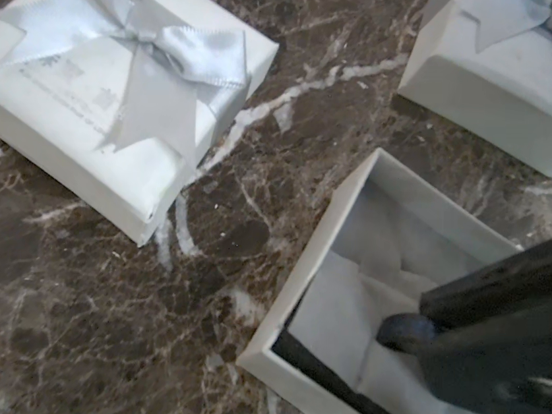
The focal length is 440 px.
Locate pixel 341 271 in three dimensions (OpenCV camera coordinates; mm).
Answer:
(17, 17, 130)

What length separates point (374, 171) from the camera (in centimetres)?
14.5

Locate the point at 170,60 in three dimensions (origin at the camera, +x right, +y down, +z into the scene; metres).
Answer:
(-0.032, -0.040, 0.127)

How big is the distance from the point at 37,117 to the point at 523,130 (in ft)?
0.61

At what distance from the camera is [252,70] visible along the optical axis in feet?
0.46

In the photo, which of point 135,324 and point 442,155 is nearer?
point 135,324

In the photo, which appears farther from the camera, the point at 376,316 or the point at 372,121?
the point at 372,121

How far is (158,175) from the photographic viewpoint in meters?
0.12

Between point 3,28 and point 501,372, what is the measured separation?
0.15 meters

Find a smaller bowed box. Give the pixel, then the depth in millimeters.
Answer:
(517, 60), 195 millimeters

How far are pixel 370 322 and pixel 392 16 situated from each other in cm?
15.4

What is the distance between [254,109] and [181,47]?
0.06 metres

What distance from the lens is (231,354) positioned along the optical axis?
0.14m

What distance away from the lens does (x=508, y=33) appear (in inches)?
7.83

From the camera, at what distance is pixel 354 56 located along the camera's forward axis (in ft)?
0.68

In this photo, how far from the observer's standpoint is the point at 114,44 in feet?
0.41

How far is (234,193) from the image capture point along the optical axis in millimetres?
164

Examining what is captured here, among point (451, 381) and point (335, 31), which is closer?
point (451, 381)
